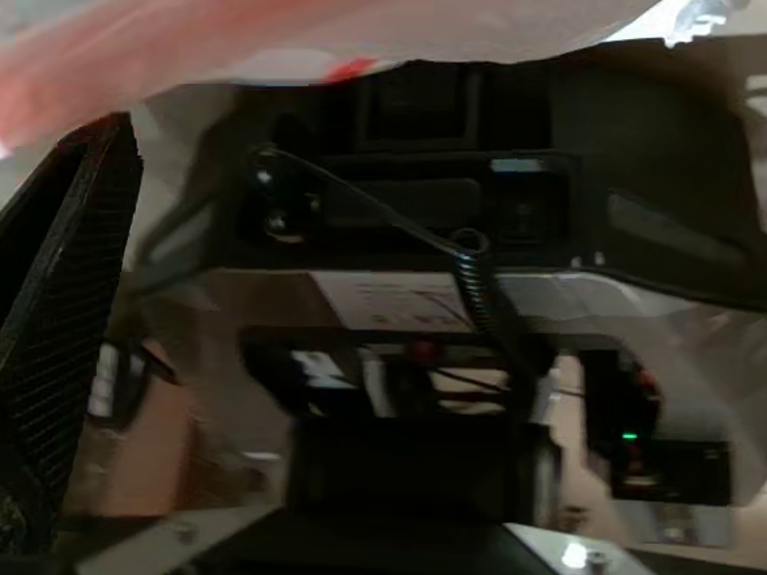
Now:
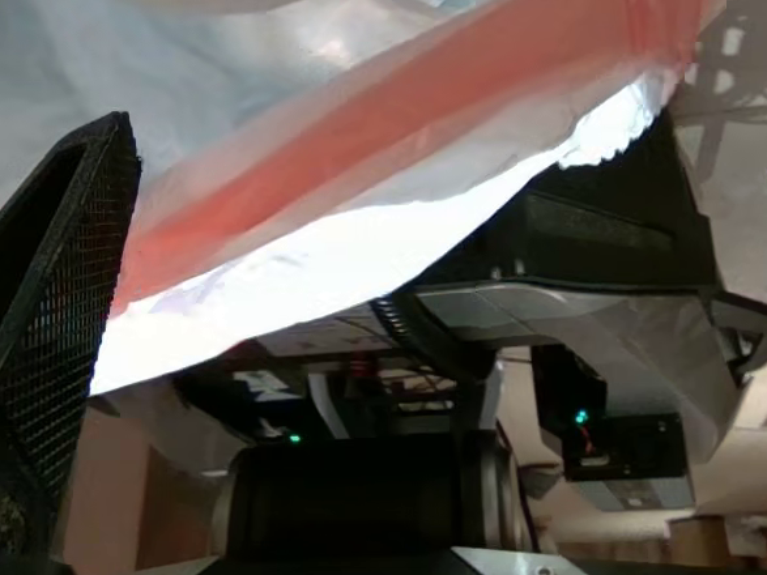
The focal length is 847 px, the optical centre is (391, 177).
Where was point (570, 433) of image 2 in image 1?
[617, 452]
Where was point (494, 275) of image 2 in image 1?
[574, 263]
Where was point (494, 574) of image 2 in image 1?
[545, 551]
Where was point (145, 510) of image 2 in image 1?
[178, 490]
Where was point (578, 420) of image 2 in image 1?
[627, 438]
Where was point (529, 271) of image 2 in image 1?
[608, 263]
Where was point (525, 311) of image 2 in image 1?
[597, 306]
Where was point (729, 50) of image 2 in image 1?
out of view
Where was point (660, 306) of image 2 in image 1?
[727, 320]
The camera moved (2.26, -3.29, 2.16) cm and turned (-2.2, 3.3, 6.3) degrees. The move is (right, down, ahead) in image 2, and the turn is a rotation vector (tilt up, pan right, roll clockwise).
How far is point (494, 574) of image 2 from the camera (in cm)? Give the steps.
Match in image 1: (545, 551)
Lens distortion: small
With the camera's turn undone = (545, 551) rotated by (2.2, -3.3, -6.3) degrees = (530, 493)
Shift in y = 493 − 574 = -81 px
Pixels from centre = 493 − 177 = 316 px
Depth = (focal length × move down − pixels from centre × move ahead) ÷ shift = (847 × (-3.29) − 316 × 2.16) ÷ (-81) = (-2786.63 − 682.56) ÷ (-81) = -3469.19 ÷ (-81) = 42.8 cm
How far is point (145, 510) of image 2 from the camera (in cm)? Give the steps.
Match in image 1: (178, 490)
Lens distortion: small
With the camera's turn undone = (178, 490) rotated by (2.2, -3.3, -6.3) degrees = (163, 482)
Shift in y = 482 − 510 = -28 px
Pixels from centre = 482 − 177 = 305 px
Depth = (focal length × move down − pixels from centre × move ahead) ÷ shift = (847 × (-3.29) − 305 × 2.16) ÷ (-28) = (-2786.63 − 658.8) ÷ (-28) = -3445.43 ÷ (-28) = 123.1 cm
